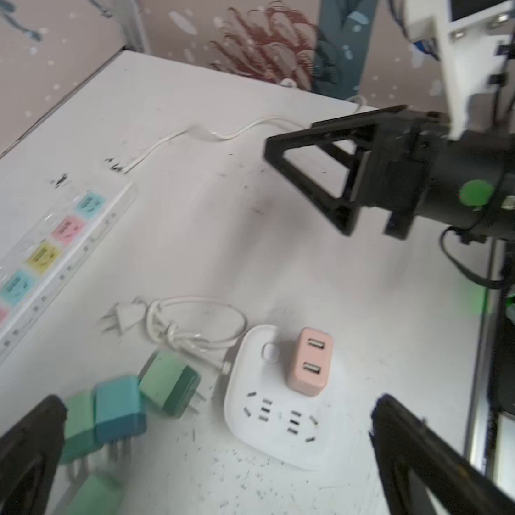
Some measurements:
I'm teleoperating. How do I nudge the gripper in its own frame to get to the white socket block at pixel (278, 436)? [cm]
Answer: You'd move 5.4 centimetres to the right, 16.8 centimetres down and 9.6 centimetres forward.
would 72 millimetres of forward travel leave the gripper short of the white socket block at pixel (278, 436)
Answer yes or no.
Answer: yes
